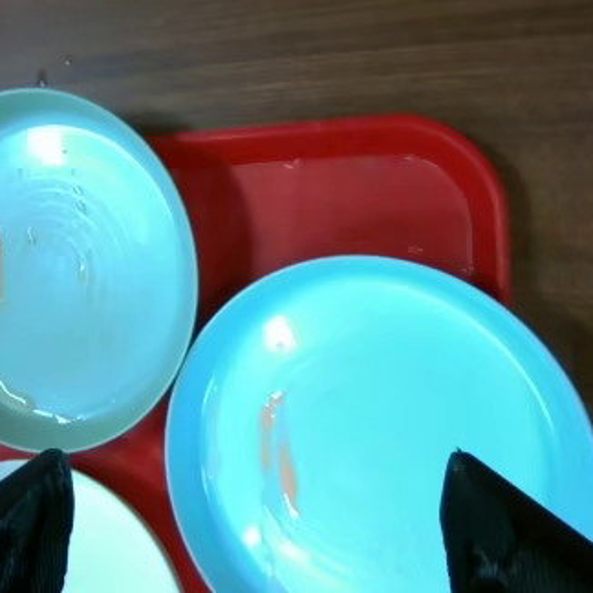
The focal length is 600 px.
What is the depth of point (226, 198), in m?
0.298
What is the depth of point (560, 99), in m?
0.258
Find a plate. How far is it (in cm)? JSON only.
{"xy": [365, 370], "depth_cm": 26.9}
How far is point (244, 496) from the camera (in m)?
0.285
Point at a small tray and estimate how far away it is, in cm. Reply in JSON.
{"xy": [304, 191], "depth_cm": 28.7}
